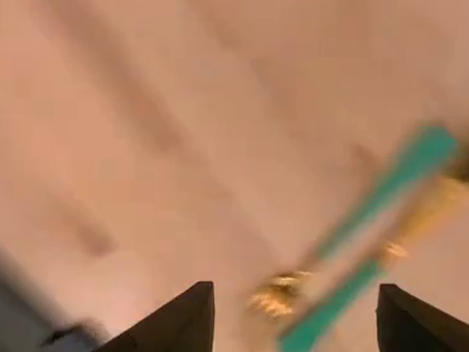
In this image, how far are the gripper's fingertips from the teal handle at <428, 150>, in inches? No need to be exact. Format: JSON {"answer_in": 5}
